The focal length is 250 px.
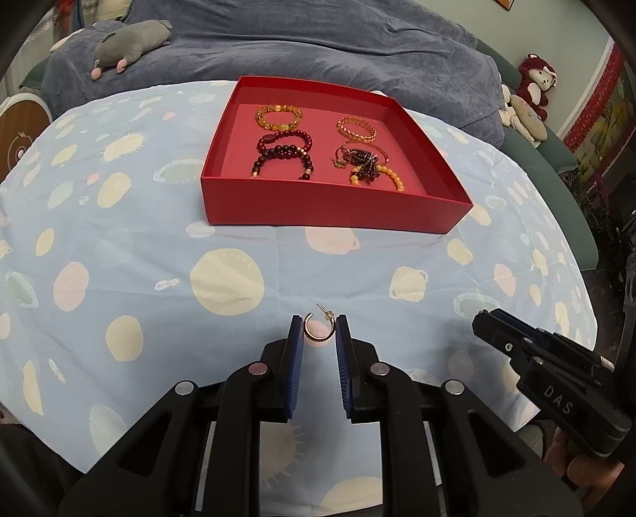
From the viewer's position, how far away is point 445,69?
2.821 feet

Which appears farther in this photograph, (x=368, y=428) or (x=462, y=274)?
(x=462, y=274)

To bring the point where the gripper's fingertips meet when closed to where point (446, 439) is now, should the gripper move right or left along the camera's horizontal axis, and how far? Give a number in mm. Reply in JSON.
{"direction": "right", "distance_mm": 38}

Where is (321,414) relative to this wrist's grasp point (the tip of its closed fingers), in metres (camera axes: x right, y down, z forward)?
(0.002, 0.063, 0.000)

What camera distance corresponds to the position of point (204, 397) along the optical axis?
6.9 cm

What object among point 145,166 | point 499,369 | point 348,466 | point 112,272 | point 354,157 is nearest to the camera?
point 348,466

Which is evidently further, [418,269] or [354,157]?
[354,157]

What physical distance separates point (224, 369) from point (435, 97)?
3.747ft

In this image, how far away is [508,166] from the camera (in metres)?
0.47

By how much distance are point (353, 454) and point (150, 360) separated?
14.4cm

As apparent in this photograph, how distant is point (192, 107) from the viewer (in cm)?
27.6

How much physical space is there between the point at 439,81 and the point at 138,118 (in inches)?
47.95

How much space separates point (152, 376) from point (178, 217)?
12.6cm

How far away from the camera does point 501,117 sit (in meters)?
0.94

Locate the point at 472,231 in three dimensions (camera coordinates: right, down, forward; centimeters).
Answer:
(19.1, -3.4, 26.0)

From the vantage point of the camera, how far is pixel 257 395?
0.229ft

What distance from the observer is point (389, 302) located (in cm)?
18.3

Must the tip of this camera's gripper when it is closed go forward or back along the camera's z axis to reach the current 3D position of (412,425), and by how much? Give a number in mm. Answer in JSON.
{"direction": "back", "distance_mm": 79}

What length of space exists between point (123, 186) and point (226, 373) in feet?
0.68

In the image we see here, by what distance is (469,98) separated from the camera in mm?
852

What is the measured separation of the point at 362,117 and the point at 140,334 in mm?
400

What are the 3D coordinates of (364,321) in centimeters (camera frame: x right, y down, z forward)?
(3.4, 4.5, 17.2)

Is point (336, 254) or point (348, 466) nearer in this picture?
point (348, 466)

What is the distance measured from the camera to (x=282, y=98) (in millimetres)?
301

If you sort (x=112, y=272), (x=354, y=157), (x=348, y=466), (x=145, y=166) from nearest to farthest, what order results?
(x=348, y=466)
(x=112, y=272)
(x=145, y=166)
(x=354, y=157)

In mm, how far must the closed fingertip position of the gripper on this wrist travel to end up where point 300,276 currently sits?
54

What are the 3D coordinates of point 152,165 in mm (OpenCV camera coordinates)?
(-176, -99, 202)
